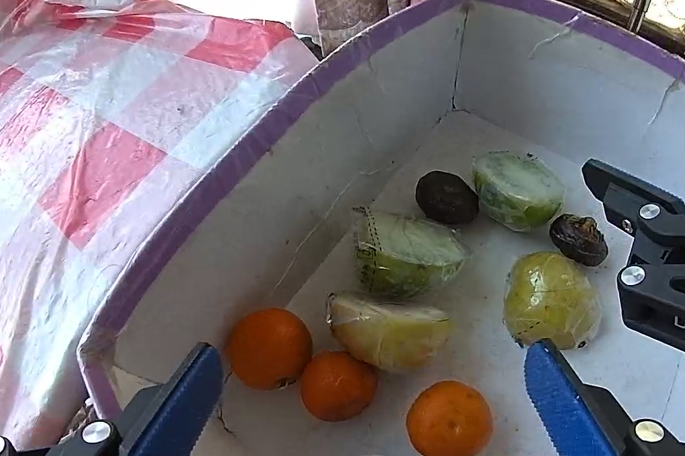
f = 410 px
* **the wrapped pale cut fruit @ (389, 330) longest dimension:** 0.055 m
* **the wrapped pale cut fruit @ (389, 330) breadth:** 0.031 m
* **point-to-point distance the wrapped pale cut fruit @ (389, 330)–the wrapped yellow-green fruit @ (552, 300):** 0.095 m
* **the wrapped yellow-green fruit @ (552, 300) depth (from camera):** 0.210 m
